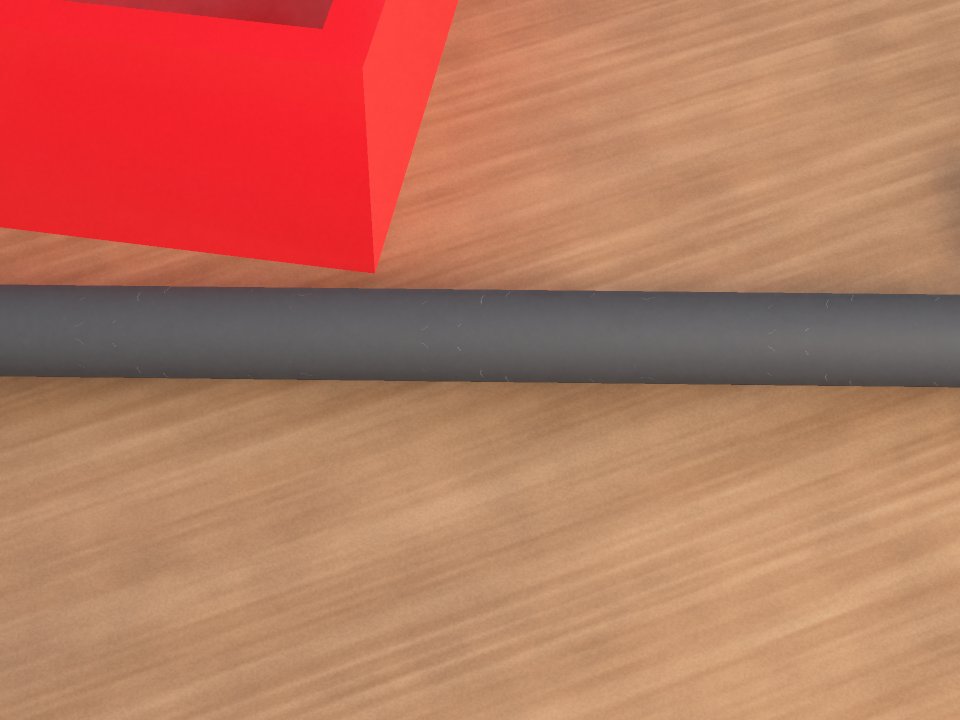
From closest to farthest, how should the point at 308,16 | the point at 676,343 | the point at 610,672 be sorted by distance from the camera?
1. the point at 610,672
2. the point at 676,343
3. the point at 308,16

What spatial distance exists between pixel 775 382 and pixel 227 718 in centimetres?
17.1

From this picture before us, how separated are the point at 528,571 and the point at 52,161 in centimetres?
18.2

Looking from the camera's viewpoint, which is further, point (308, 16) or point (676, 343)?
point (308, 16)

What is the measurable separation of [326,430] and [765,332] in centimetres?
11.9

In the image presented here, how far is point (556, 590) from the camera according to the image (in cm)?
57.3

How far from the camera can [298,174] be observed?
2.061 feet

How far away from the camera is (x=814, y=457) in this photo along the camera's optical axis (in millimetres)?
602

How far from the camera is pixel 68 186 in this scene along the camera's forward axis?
0.648m

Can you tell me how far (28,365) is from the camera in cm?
61.0

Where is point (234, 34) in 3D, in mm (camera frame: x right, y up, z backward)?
(-65, 86, -606)

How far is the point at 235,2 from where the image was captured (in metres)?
0.731

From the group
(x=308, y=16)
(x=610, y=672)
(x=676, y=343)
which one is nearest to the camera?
(x=610, y=672)

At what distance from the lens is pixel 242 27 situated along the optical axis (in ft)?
1.995

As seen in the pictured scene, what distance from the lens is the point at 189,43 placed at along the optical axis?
60.4 cm

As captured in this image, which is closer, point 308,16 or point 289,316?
point 289,316

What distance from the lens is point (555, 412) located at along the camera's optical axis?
61.4 cm

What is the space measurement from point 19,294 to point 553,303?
0.466 ft

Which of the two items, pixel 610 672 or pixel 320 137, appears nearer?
pixel 610 672

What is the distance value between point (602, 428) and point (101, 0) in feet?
0.778

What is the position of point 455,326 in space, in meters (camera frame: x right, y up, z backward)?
(-0.006, 0.009, -0.604)

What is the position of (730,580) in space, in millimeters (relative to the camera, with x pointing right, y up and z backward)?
(63, -55, -575)

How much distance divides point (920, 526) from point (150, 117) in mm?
232
